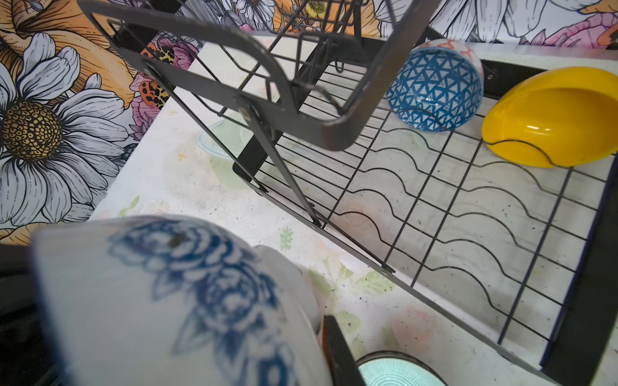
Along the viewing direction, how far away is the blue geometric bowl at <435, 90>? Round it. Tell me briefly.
31 centimetres, roughly.
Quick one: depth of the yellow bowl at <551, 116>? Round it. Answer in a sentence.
The depth is 25 centimetres.
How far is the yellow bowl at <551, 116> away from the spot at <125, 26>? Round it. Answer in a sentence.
The distance is about 42 centimetres.
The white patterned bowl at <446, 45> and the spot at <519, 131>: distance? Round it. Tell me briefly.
Looks like 14 centimetres.
